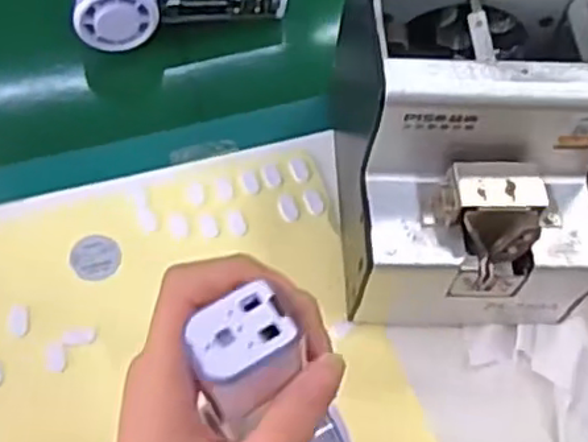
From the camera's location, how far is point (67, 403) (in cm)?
41.9

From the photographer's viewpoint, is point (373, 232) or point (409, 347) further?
point (409, 347)

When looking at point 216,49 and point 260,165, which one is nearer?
point 260,165

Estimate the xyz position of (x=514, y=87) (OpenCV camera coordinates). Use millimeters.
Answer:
(105, -63, 369)

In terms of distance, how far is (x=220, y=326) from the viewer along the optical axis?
263 mm

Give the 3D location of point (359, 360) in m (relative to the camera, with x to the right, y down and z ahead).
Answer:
(0.037, 0.080, 0.453)

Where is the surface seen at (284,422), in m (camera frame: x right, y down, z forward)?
(-0.004, 0.072, 0.281)

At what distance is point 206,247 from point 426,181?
0.467 feet

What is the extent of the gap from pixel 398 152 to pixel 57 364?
0.722 ft

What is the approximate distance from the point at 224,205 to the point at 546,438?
0.229 metres

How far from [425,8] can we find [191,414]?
0.270 metres

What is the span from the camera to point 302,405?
0.279m

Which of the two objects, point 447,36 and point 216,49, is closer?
point 447,36

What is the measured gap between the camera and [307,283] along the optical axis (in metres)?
0.474

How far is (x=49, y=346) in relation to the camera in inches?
17.05

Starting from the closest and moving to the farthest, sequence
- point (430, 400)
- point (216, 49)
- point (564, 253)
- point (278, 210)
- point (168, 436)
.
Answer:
point (168, 436)
point (564, 253)
point (430, 400)
point (278, 210)
point (216, 49)

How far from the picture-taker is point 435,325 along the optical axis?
45.9 cm

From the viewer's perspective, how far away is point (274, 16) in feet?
1.913

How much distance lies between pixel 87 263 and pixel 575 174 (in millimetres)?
282

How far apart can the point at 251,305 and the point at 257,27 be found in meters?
0.365

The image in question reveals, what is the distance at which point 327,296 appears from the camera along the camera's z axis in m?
0.469

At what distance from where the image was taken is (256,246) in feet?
1.569

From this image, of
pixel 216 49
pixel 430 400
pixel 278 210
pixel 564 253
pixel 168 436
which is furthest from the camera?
pixel 216 49
